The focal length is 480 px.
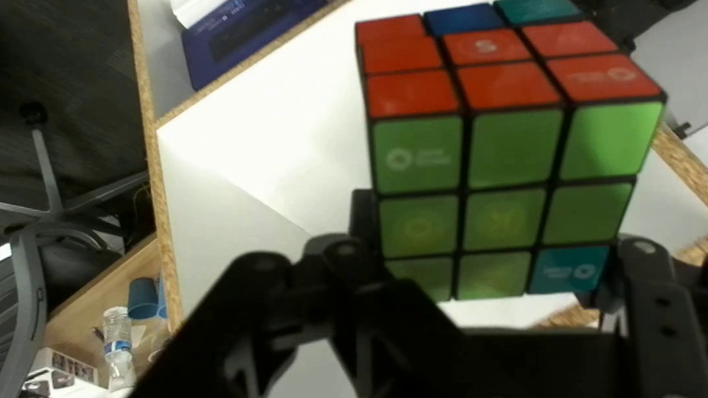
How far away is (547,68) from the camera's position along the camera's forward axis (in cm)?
10.7

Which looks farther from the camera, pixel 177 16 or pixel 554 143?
pixel 177 16

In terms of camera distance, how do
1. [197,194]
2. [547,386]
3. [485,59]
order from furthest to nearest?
[197,194], [485,59], [547,386]

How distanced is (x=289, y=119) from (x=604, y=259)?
0.356m

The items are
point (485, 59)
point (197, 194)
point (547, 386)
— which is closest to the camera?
point (547, 386)

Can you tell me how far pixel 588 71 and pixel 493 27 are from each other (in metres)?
0.031

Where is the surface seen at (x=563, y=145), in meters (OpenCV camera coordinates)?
(0.046, -0.012, 0.102)

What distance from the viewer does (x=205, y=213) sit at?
1.355 feet

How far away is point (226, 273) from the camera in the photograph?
111mm

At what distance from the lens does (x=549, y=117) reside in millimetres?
98

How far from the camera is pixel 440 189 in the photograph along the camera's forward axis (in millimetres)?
110

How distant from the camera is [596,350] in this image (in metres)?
0.087

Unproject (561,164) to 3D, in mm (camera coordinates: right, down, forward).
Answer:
(47, -8, 105)

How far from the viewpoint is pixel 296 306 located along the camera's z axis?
114 mm

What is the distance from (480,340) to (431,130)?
0.043m

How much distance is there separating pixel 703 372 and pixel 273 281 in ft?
0.267

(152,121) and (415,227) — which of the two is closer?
(415,227)

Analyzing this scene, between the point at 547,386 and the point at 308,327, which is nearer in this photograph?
the point at 547,386

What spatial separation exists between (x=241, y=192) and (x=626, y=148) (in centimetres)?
41.8

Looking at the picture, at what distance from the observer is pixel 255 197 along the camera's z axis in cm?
50.2

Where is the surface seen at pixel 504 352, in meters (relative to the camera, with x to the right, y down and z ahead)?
(0.028, 0.029, 0.087)

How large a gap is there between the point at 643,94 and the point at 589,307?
6.3 centimetres

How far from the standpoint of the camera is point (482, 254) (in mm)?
124
